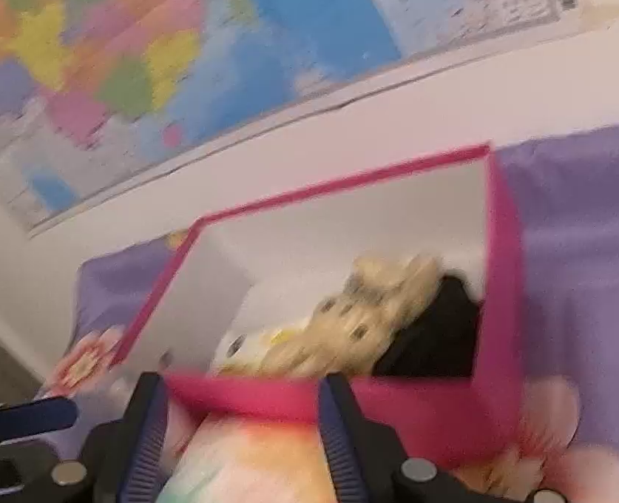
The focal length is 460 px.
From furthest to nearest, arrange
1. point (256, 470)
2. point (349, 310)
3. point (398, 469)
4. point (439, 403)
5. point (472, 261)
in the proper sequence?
point (472, 261) → point (349, 310) → point (256, 470) → point (439, 403) → point (398, 469)

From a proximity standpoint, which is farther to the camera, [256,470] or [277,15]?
[277,15]

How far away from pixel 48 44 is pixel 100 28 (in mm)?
94

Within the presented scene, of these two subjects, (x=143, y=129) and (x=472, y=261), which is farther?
(x=143, y=129)

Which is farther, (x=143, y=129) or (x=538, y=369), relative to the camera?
(x=143, y=129)

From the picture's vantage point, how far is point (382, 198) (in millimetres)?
344

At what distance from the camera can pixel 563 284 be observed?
0.294 metres

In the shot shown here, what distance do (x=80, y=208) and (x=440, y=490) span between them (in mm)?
699

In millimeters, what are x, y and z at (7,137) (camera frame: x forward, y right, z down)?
(586, -468, -190)

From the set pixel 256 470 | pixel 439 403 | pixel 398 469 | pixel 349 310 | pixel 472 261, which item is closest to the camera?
pixel 398 469

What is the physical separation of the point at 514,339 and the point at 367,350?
0.295 feet

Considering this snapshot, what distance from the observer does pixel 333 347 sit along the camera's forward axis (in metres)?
0.269

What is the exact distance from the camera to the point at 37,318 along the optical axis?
108.9 centimetres

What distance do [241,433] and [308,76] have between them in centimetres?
29.4

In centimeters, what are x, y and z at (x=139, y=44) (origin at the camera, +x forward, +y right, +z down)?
(40.9, -16.7, -21.5)

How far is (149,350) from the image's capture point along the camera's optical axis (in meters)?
0.358

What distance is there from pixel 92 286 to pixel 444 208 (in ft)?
1.905

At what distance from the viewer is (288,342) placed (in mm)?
287

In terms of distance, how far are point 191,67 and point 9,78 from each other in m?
0.314

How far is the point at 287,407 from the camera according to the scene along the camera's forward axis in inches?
9.69

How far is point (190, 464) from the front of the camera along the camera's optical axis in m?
0.262

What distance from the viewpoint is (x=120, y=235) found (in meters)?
0.654

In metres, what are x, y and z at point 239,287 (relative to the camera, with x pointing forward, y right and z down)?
(0.462, -0.071, 0.037)
